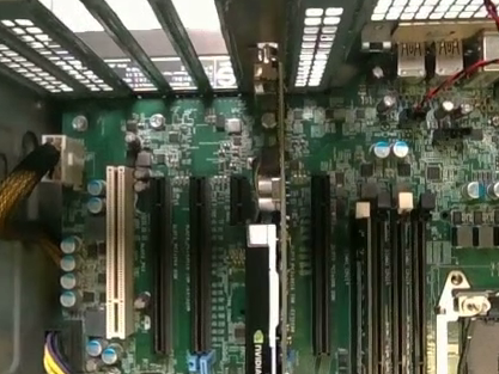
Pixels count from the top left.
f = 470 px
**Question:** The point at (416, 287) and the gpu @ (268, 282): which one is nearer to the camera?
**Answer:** gpu @ (268, 282)

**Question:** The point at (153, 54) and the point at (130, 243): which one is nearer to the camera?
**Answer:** point at (153, 54)

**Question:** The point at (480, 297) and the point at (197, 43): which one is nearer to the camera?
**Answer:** point at (197, 43)

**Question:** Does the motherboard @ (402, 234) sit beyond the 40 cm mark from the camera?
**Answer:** Nope

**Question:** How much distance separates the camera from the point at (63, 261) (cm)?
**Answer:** 23.7

